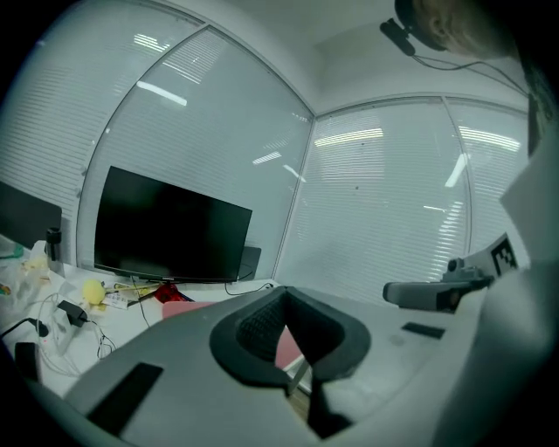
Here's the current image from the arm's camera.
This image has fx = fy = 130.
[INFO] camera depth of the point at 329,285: 30.3 in.
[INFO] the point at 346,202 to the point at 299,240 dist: 17.4 in.
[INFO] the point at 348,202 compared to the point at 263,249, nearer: The point at 348,202.
